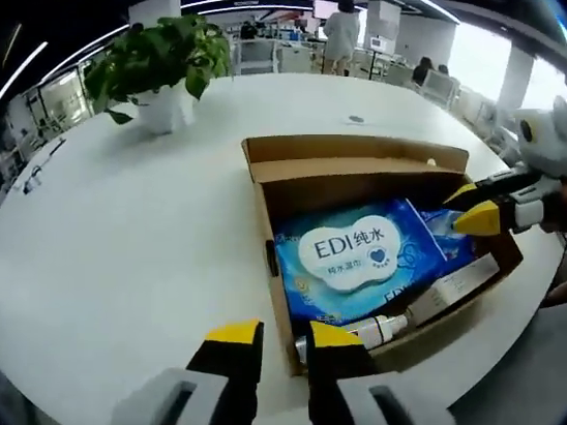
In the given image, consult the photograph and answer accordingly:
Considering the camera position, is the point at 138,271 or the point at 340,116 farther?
the point at 340,116

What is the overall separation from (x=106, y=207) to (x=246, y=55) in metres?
2.374

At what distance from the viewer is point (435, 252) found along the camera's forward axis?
19.0 centimetres

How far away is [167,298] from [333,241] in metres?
0.189

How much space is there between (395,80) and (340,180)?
13.399 ft

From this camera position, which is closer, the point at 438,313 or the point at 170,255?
the point at 438,313

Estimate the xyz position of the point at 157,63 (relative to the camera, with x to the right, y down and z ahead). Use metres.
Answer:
(-0.239, -0.288, 0.292)

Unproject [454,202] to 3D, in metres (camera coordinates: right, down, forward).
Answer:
(0.188, -0.014, 0.185)

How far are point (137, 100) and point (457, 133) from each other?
99.7 centimetres

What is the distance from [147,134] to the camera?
18.15 inches

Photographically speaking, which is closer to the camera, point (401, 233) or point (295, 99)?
point (401, 233)

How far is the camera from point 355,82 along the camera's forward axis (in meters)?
0.847

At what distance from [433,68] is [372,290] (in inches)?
133.41

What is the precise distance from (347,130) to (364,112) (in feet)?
0.572

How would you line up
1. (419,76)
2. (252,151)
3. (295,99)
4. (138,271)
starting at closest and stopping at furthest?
(138,271), (252,151), (295,99), (419,76)

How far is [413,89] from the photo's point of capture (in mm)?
2354

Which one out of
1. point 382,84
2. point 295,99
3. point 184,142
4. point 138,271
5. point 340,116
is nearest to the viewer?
point 138,271

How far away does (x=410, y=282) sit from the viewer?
17.5 centimetres

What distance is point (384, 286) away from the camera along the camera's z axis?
18.1cm

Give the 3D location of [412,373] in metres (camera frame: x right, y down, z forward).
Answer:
(0.131, 0.161, 0.146)

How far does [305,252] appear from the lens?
20.7cm

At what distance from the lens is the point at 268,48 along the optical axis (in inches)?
75.05

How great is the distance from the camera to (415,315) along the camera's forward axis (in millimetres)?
167
